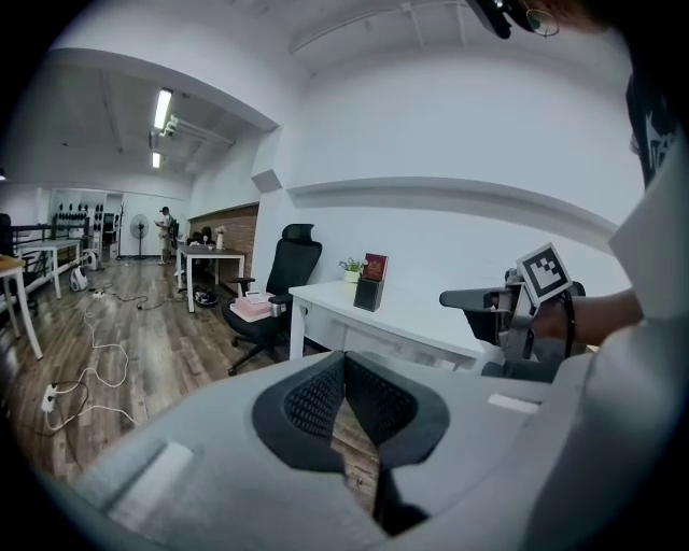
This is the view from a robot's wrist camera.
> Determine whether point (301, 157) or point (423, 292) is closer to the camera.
point (423, 292)
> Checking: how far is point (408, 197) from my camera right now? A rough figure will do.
1.0 m
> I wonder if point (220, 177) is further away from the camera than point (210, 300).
yep
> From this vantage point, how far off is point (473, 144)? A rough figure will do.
0.7 m
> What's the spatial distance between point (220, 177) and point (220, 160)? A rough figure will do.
0.6 m
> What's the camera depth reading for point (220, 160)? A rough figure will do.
2.6 m
